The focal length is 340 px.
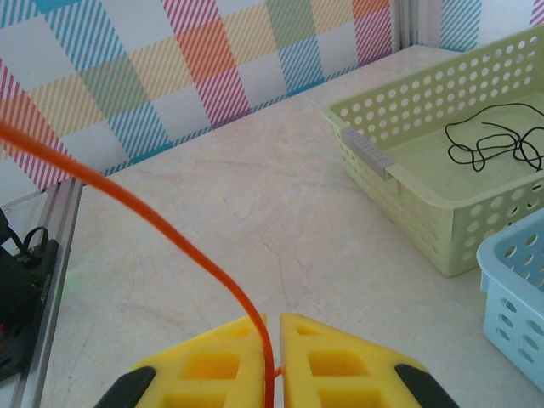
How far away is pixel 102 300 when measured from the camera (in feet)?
1.135

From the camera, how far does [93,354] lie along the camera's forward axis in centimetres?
29.5

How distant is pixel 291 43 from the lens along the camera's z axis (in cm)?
65.1

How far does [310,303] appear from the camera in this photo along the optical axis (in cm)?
27.6

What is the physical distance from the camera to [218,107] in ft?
2.173

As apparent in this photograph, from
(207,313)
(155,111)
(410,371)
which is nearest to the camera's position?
(410,371)

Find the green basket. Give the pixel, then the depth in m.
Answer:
(418, 223), 0.260 m

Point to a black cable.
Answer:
(493, 140)

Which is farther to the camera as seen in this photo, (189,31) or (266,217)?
(189,31)

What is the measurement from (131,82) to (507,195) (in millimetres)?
581

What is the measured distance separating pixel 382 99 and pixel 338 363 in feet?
1.173

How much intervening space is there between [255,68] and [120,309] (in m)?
0.505

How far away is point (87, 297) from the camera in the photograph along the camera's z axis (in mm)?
356

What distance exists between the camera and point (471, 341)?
0.219 metres

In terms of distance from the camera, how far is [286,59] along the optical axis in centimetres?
66.4

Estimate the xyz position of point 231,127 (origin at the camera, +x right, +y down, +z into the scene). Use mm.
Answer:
(-66, -141, 604)

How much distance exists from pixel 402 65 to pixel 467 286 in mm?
497

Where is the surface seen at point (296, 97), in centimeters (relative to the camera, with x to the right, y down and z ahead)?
(5.3, -20.3, 62.7)

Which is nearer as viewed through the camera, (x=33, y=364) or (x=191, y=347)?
(x=191, y=347)
